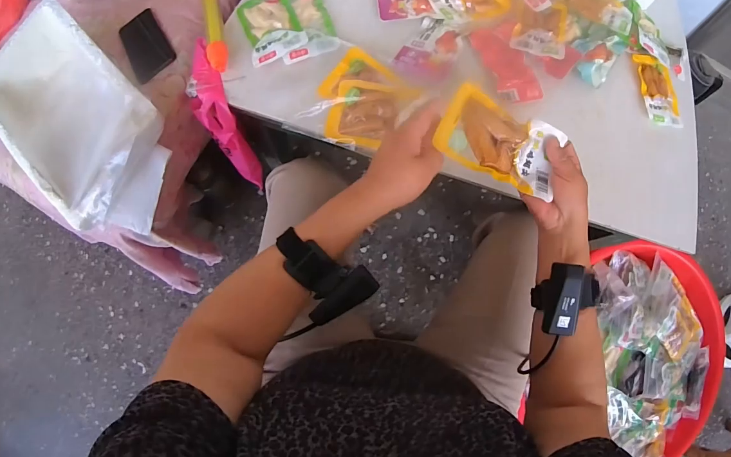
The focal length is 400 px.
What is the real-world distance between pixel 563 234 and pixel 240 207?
2.500 feet

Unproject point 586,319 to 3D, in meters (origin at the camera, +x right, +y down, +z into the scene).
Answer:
(0.219, 0.101, 0.350)

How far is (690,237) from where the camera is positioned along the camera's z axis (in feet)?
1.51

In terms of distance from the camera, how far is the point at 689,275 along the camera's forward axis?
0.74 m

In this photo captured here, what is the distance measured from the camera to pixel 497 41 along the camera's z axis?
50.2 centimetres

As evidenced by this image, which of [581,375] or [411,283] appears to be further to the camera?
[411,283]

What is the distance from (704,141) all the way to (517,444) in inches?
54.07

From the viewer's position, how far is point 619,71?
496 mm

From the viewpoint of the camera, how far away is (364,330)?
1.786 ft

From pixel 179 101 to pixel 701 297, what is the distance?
4.064 ft

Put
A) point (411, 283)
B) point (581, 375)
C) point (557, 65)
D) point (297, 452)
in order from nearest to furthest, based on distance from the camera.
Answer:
point (297, 452), point (581, 375), point (557, 65), point (411, 283)

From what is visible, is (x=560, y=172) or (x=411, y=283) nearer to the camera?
(x=560, y=172)

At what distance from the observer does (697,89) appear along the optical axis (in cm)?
85.5

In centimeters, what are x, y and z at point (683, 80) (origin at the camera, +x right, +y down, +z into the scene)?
(58.1, -25.4, 51.1)

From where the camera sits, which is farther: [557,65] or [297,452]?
[557,65]

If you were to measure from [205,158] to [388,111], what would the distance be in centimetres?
44.6

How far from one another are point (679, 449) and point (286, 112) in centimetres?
117.7

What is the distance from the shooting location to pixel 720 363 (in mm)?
698

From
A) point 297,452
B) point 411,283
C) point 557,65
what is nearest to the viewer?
point 297,452

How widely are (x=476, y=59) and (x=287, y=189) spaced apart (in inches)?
12.42

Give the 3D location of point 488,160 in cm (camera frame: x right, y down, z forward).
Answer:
(12.1, -6.5, 36.9)

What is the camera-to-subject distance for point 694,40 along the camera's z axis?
78.6 cm

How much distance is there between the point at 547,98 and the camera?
48.6 centimetres
